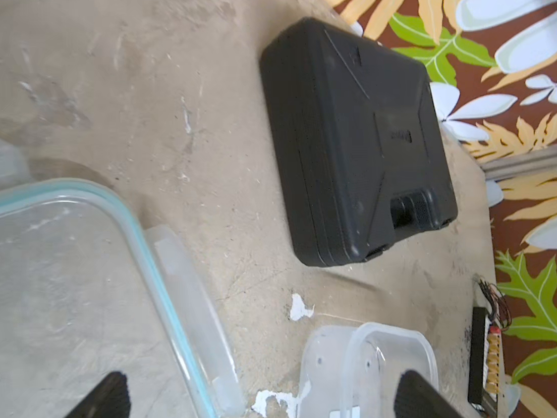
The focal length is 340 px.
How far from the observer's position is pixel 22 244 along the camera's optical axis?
0.549 ft

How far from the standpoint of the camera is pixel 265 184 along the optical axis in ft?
0.947

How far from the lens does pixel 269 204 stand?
28.9cm

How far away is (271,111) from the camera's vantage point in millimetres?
298

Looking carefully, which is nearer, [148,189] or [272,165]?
[148,189]

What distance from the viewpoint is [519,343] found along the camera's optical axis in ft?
2.264

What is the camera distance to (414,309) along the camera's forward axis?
0.434 metres

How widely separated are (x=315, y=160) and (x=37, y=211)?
18.2 cm

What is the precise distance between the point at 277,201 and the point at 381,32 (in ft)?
1.100

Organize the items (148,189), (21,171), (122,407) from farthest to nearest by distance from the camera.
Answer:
1. (148,189)
2. (21,171)
3. (122,407)

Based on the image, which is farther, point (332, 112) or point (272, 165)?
point (272, 165)

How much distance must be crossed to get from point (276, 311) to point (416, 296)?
0.247 m

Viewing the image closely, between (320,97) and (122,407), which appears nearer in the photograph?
(122,407)

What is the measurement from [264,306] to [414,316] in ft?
0.827

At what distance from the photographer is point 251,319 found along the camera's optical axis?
258 millimetres

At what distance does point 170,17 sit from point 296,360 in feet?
0.890

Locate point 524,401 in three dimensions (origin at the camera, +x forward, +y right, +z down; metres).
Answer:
(0.661, 0.463, 0.340)

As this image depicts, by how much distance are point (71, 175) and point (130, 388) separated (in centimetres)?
11.8

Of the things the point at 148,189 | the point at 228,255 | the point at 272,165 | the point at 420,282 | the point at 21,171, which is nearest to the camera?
the point at 21,171

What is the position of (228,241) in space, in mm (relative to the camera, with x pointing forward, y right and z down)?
(254, -38, 22)

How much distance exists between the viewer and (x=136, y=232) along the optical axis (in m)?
0.205

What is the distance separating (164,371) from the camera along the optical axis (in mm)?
207

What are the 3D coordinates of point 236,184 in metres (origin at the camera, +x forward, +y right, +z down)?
(0.267, -0.033, -0.018)
